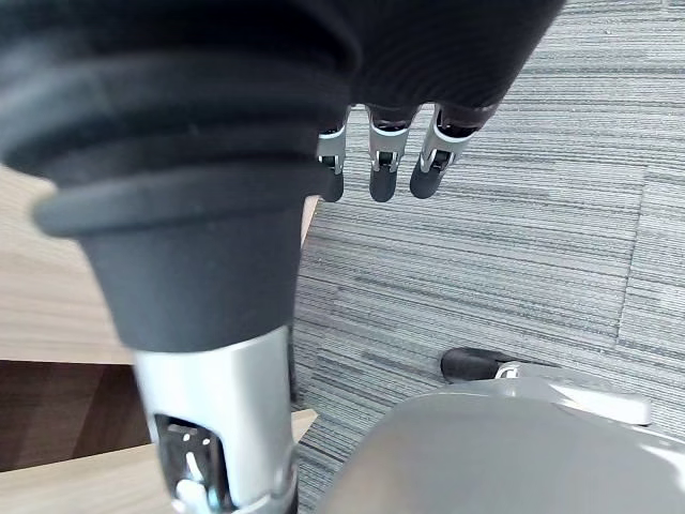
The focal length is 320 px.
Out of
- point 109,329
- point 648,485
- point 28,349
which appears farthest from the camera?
point 109,329

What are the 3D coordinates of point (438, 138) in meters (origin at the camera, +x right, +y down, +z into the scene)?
(0.047, -0.059, 0.145)

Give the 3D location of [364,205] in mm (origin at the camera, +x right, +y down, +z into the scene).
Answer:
(68, -145, 721)

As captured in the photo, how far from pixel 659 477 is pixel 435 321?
48.8cm

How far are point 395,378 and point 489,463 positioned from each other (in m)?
0.49

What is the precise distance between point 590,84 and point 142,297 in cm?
82.9

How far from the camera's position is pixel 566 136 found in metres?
0.59

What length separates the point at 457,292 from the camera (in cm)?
59.8

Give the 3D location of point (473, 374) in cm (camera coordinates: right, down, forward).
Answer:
(22.8, 17.0, 52.6)

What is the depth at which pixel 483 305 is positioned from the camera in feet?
1.89

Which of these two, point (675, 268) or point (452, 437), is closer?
point (452, 437)

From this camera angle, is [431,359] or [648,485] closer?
[648,485]

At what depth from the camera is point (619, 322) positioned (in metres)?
0.50

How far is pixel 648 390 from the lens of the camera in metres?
0.46

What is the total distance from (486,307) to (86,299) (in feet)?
1.93

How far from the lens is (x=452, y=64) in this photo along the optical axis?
0.221 ft

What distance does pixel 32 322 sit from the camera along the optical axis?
0.32 m

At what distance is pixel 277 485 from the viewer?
66mm

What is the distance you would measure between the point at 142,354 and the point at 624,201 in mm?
716

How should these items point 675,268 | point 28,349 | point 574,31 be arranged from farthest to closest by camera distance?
point 574,31
point 675,268
point 28,349

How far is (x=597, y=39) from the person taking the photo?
61.4 centimetres

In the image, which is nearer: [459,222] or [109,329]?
[109,329]

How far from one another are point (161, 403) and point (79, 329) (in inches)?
15.37
